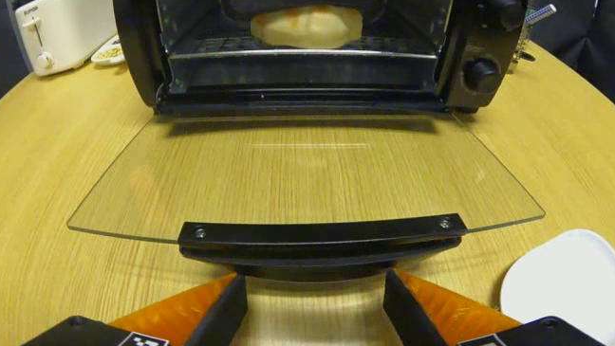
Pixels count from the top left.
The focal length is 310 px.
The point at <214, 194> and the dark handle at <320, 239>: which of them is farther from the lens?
the point at <214, 194>
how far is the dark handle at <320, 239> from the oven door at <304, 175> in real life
97 mm
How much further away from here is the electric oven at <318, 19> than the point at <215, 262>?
77 mm
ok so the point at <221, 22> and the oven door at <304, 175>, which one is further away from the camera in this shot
the point at <221, 22>
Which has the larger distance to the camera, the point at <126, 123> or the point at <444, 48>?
the point at <126, 123>
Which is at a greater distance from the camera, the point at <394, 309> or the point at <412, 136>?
the point at <412, 136>
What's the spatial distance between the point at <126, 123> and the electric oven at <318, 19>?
207 mm
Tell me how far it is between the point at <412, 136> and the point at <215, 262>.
194 mm
